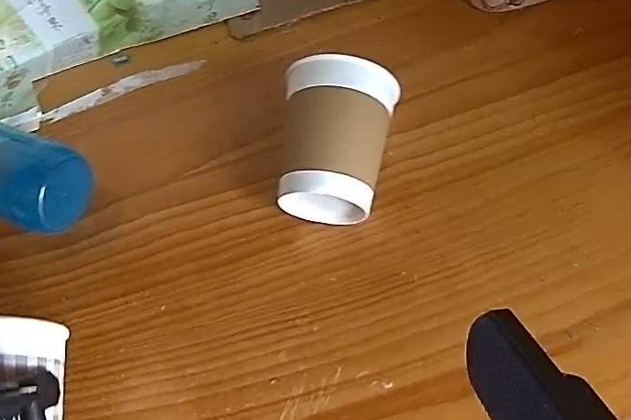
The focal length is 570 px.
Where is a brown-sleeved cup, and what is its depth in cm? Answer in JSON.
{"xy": [339, 98], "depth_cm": 31.8}
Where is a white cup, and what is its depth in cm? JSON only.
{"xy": [28, 347], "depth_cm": 25.7}
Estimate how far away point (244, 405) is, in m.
0.297
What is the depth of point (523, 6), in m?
0.387
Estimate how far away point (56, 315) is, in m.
0.370
